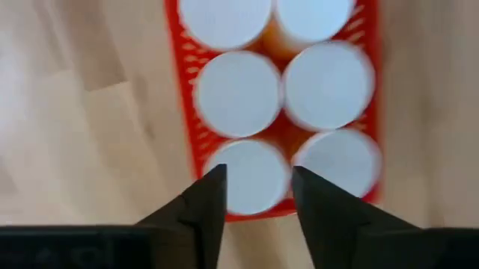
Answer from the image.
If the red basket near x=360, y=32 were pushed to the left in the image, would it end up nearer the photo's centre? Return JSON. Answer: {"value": "yes"}
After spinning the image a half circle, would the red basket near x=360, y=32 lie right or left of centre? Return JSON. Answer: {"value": "left"}
